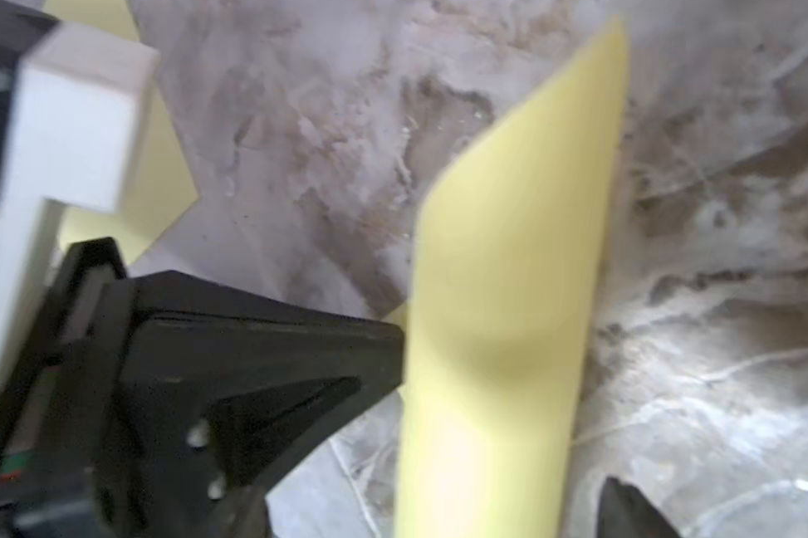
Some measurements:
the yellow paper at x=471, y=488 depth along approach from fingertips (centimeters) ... 2.9
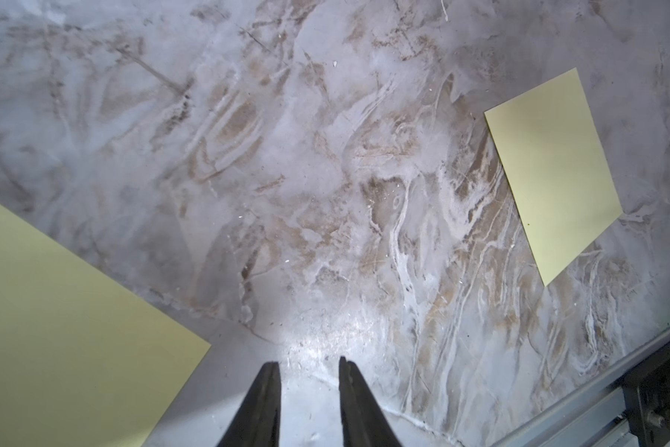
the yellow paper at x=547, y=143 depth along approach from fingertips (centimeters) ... 16.8
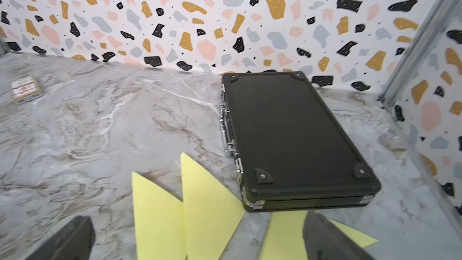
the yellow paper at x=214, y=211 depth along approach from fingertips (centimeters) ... 18.5
